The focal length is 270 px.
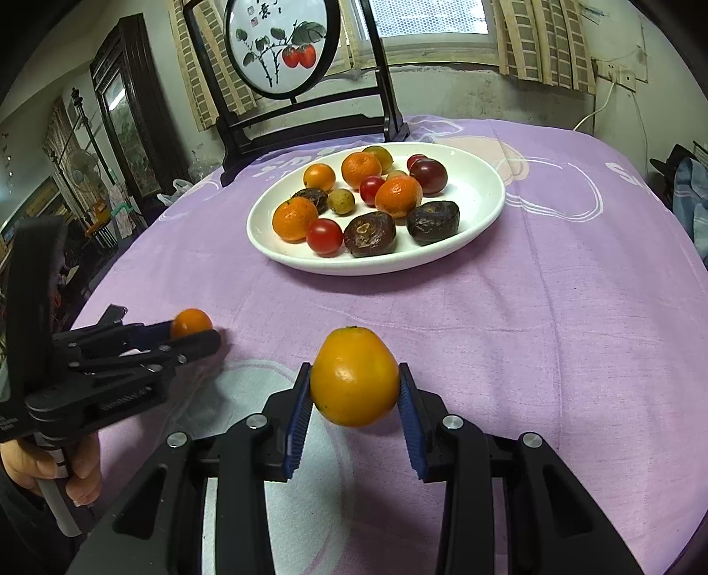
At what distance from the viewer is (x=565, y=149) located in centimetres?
27.6

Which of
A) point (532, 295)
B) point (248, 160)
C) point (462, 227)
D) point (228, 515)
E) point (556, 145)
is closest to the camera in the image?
point (228, 515)

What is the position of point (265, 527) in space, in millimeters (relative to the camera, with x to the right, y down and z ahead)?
(-20, 51, 43)

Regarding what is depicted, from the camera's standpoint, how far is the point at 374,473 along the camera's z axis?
0.385ft

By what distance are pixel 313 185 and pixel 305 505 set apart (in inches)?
11.86

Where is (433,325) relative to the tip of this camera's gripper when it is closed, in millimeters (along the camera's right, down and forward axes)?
(48, -22, 38)

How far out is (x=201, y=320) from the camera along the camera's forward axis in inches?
6.74

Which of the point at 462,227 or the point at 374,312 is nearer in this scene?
the point at 374,312

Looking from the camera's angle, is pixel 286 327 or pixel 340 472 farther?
pixel 286 327

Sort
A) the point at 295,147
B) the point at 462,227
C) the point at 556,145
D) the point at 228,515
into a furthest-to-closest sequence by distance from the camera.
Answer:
the point at 295,147 > the point at 556,145 > the point at 462,227 > the point at 228,515

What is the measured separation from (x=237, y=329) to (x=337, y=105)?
106.0 centimetres

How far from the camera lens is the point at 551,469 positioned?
50mm

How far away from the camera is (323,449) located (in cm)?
13.1

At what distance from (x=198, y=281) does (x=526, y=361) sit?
0.30 meters

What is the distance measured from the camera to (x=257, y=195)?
1.187ft

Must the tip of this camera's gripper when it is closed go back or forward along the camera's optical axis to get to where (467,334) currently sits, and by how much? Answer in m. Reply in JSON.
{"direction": "forward", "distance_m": 0.027}

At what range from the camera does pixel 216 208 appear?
1.239ft

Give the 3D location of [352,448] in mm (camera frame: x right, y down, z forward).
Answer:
(-2, 77, 129)

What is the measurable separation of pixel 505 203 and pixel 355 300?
0.592 ft

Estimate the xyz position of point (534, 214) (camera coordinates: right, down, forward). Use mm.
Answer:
(169, -82, 207)

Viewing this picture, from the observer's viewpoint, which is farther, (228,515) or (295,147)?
(295,147)

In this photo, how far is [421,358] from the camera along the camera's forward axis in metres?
0.15

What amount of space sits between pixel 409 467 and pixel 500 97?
3.563 feet

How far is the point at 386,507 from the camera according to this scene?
0.342 feet

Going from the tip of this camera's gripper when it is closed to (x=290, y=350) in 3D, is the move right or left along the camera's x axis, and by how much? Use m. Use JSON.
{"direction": "left", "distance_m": 0.045}

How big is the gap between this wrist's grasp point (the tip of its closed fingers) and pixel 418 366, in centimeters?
4.2
